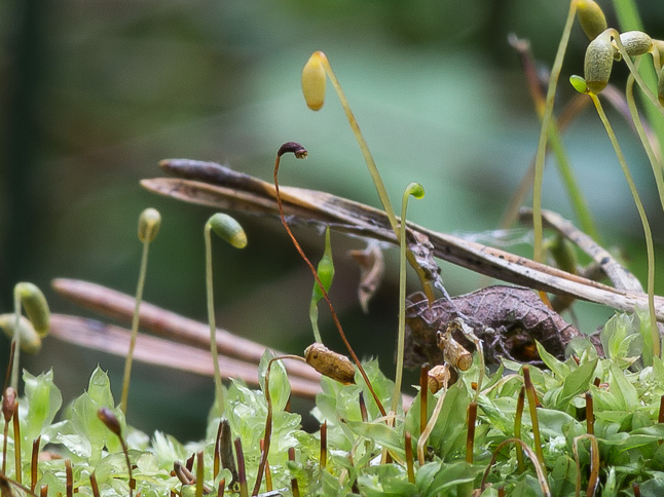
Q1. Tell me how far into the scene the thin seta stalk at 236,241 sits, measured from the camera. Report lengths in cm.
A1. 7.9 centimeters

Q2. Compute the depth of the dry brown stick at 503,260 in camera coordinates. Report lengths in cm.
A2. 8.9 centimeters

Q3. dist the thin seta stalk at 236,241 to the dry brown stick at 503,260? Report lengths in cm.
A3. 1.7 centimeters

